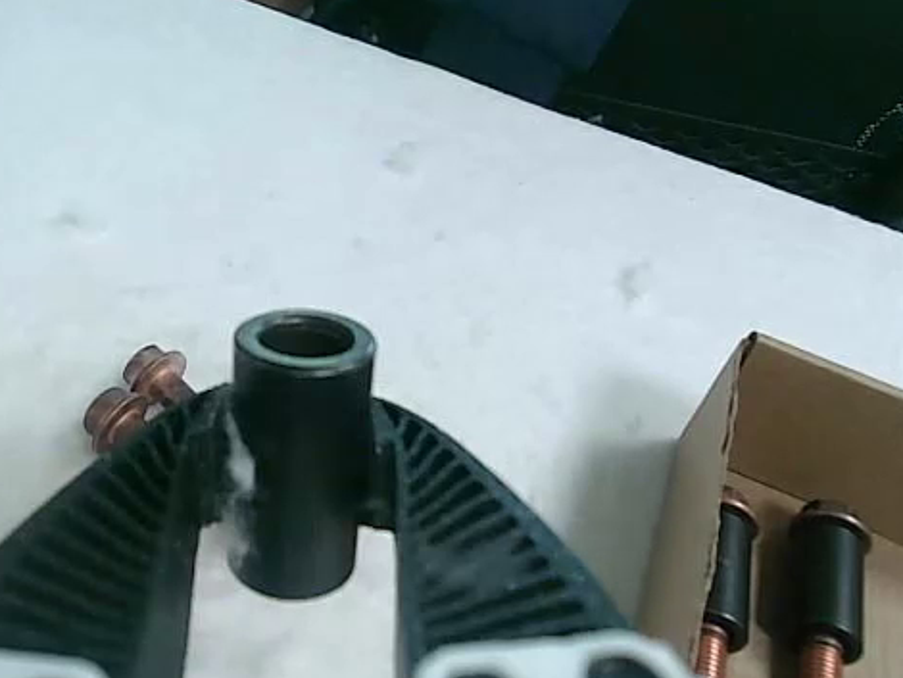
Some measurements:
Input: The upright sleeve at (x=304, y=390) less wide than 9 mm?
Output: no
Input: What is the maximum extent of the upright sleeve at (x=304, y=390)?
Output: 44 mm
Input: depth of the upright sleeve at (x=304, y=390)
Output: 119 mm
